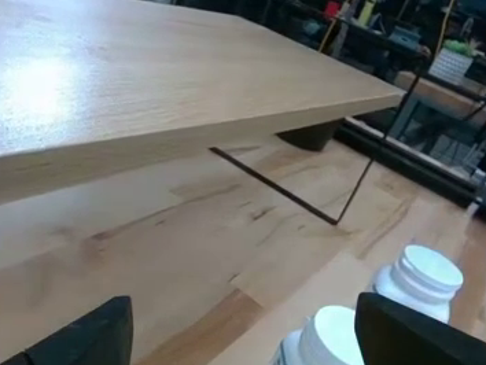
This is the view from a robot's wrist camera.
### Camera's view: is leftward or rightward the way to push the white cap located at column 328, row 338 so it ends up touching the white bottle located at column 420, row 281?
rightward

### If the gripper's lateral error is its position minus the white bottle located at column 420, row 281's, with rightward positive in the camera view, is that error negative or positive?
negative

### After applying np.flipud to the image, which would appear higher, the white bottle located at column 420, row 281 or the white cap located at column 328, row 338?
the white cap

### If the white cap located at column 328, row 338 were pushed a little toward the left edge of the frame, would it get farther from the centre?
no

